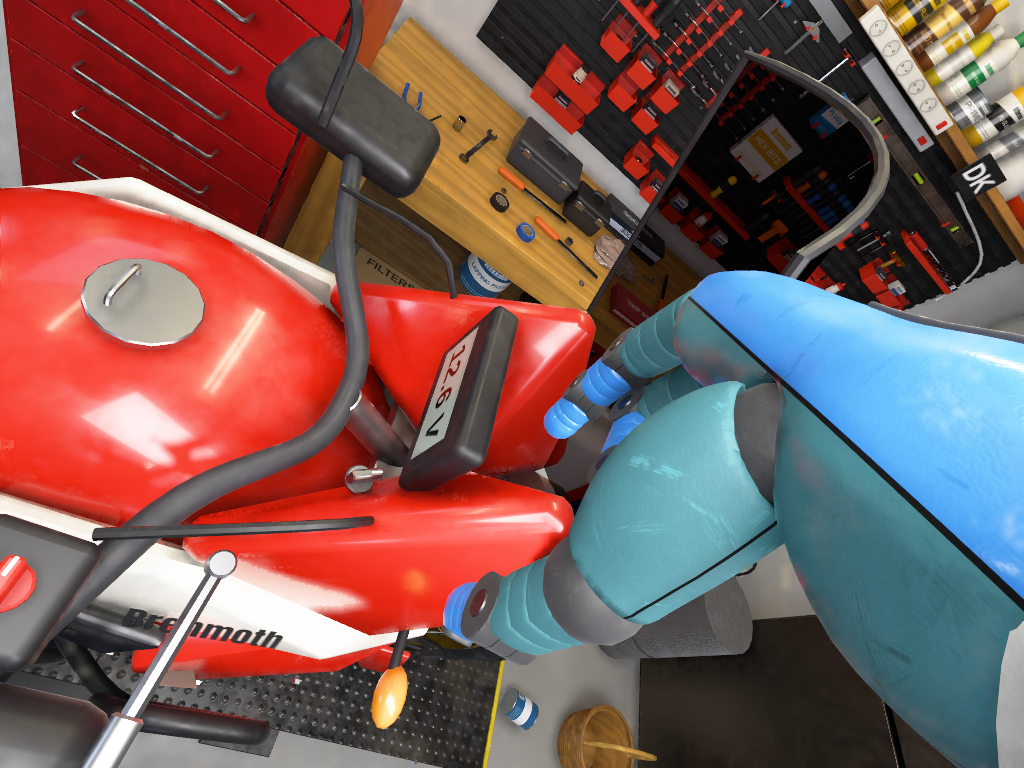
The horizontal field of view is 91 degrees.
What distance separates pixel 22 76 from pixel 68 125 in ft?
0.373

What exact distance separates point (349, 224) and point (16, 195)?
30.5 cm

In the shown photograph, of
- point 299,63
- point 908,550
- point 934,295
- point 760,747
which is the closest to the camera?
point 908,550

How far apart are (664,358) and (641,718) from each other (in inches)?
100.04

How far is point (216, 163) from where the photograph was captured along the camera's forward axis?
1255 millimetres

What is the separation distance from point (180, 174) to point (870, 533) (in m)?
1.631

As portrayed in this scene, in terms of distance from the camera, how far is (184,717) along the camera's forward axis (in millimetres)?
511

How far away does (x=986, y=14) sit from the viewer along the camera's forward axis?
1314mm

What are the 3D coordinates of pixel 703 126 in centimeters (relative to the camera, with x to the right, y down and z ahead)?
(13.4, -18.0, 35.3)

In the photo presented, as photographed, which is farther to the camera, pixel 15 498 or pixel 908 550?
pixel 15 498

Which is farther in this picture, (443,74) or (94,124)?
(443,74)

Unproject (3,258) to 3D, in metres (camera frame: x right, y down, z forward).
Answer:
(-0.434, -0.107, 0.431)

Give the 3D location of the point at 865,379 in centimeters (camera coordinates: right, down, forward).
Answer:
(4.5, -0.1, 6.5)

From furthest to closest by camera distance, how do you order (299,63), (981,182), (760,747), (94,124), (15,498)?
(760,747)
(981,182)
(94,124)
(299,63)
(15,498)

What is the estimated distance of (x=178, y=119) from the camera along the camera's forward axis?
3.869 ft

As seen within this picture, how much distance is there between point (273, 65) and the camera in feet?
3.423

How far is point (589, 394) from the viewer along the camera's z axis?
0.598 feet

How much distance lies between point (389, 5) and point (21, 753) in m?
1.406

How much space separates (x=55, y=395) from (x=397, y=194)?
41.3 cm

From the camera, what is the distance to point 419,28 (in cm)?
165.9

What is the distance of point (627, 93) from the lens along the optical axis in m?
1.620

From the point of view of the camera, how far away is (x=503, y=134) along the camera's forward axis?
5.600 ft

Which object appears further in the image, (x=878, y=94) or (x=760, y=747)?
(x=760, y=747)
